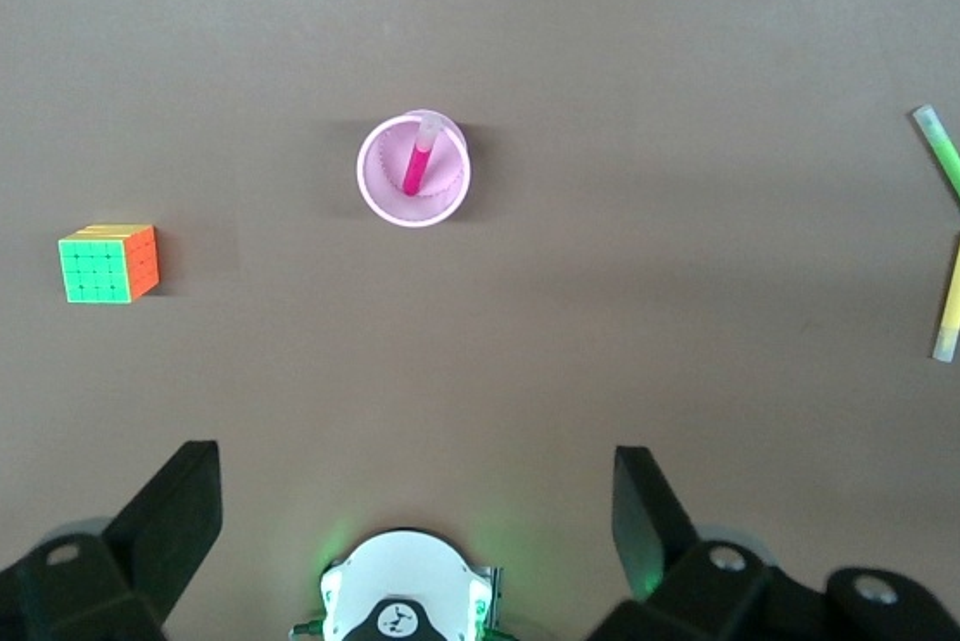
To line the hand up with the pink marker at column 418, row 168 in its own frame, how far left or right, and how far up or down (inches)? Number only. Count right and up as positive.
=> -1.0, 3.2
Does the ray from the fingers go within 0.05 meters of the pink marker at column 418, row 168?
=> nope
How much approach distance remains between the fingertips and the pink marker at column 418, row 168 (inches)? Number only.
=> 17.1
